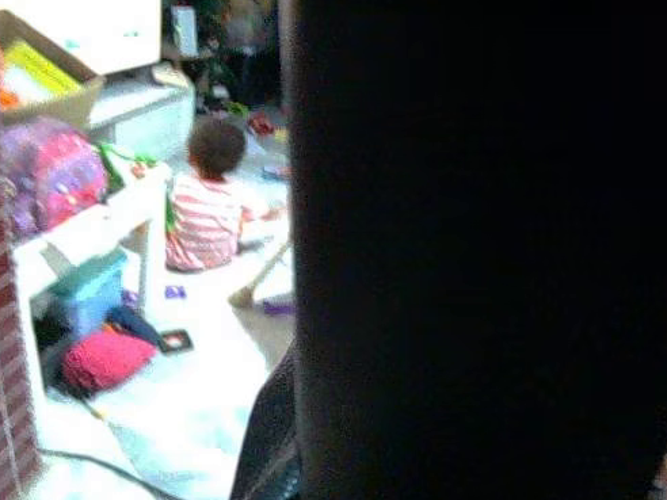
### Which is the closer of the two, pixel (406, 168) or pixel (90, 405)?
pixel (406, 168)

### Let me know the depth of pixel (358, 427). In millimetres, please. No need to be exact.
66

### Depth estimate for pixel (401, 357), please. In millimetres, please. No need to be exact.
61

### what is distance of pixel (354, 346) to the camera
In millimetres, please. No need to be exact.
63

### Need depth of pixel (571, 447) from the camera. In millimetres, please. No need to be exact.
61

